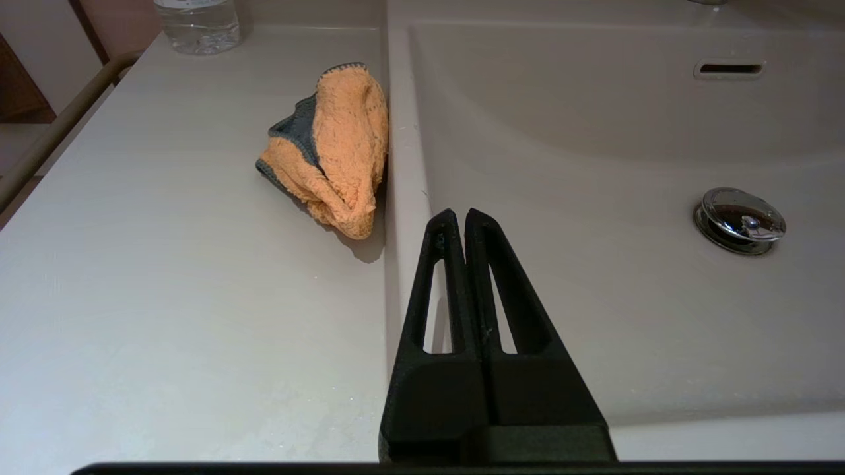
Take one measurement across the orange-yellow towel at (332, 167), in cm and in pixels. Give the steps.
Physical span ≈ 7.4 cm
Endpoints: (301, 204), (386, 104)
Span in the image = √((386 - 301)² + (204 - 104)²) = 131 px
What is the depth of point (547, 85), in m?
0.378
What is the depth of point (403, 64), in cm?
26.8
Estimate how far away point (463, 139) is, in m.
0.373
